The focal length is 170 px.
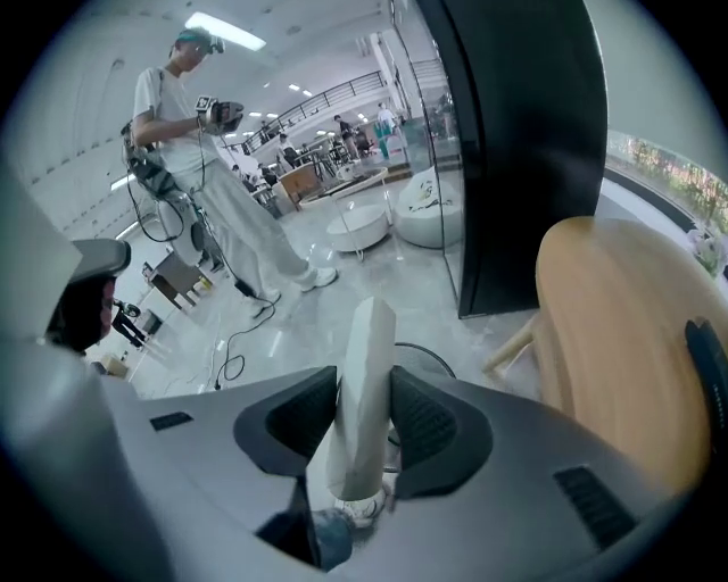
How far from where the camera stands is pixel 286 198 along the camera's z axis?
323.1 cm

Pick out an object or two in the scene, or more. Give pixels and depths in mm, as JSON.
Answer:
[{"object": "strip", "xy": [366, 341], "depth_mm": 101}]

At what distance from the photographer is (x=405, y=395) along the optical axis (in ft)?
0.27

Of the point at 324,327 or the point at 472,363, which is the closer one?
the point at 472,363

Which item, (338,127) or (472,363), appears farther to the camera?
(338,127)

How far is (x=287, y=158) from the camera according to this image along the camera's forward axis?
342.3cm

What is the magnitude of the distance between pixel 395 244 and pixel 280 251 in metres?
0.68

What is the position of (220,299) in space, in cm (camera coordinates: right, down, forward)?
(-154.8, 14.2, 153.4)

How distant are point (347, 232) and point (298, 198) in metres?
2.85

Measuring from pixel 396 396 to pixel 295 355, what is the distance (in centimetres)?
76.6

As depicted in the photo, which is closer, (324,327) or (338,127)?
(324,327)

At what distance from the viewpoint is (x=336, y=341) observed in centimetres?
71.1

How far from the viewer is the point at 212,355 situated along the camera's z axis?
0.93 meters

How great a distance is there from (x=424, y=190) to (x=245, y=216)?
116.6 cm

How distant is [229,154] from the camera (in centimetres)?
339.7

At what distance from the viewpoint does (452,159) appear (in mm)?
318

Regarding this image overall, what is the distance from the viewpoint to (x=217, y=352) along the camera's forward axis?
931 mm

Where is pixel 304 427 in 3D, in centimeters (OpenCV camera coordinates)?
(-3.0, 7.0, 6.8)
